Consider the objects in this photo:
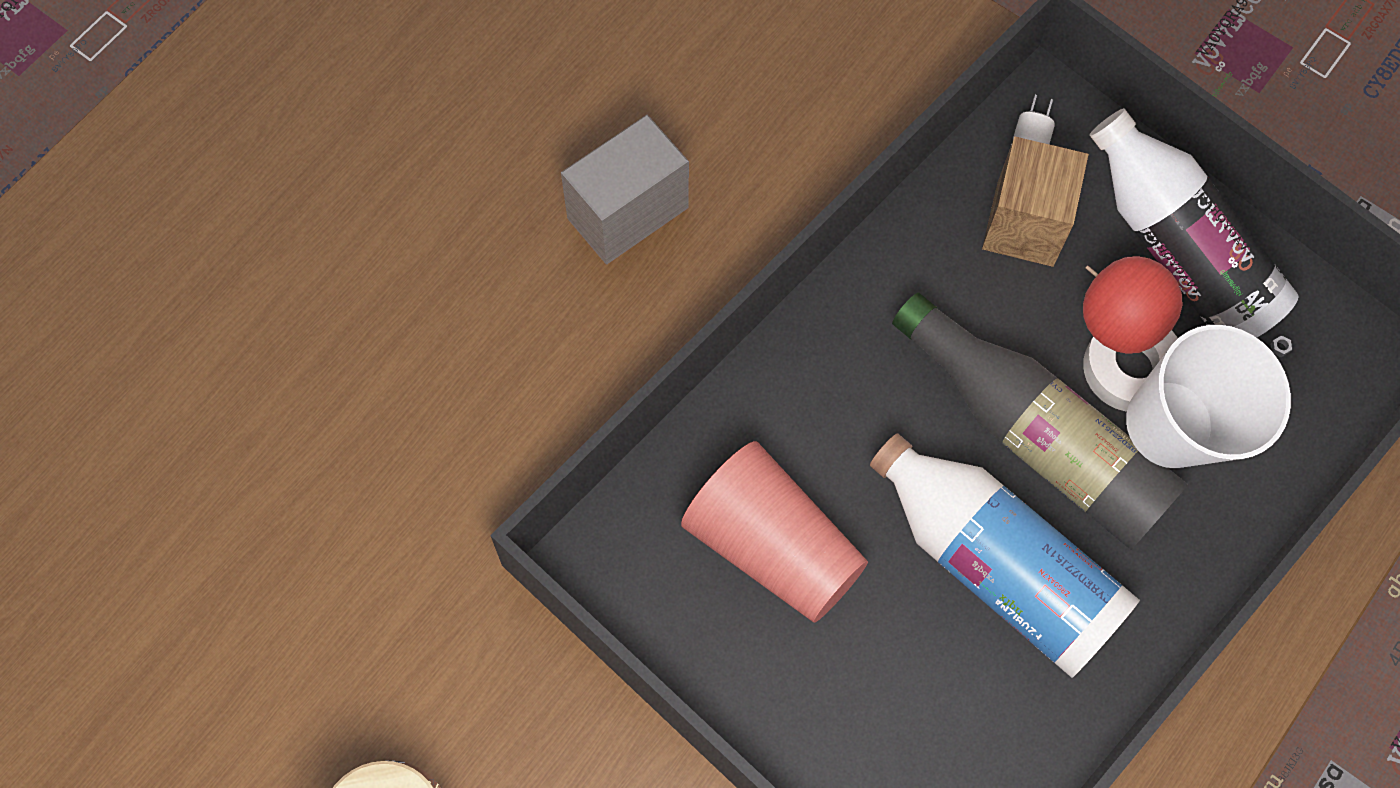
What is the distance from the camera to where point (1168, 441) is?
1.077 m

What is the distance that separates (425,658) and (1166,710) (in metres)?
0.494

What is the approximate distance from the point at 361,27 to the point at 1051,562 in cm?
68.5

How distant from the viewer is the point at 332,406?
1.206 m

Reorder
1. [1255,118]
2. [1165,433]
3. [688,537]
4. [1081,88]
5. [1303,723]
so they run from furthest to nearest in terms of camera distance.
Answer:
[1255,118]
[1303,723]
[1081,88]
[688,537]
[1165,433]

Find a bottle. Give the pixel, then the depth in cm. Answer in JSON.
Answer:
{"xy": [1047, 425], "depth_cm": 114.0}

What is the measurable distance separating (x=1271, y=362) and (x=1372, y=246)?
0.622 ft

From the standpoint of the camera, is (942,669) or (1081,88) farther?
(1081,88)

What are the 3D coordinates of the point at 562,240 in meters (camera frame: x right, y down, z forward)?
(-0.104, -0.116, 1.256)

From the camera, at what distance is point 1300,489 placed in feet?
3.891

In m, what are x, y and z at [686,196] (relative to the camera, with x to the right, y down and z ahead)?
(-0.010, -0.149, 1.246)

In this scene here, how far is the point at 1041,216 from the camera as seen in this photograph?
1186 millimetres

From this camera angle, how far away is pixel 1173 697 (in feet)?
3.472

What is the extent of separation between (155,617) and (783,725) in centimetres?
44.0

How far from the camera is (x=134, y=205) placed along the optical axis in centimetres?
126.4

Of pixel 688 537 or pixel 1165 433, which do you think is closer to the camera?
pixel 1165 433

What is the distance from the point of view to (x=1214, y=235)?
45.70 inches

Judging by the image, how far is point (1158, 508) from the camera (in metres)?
1.118
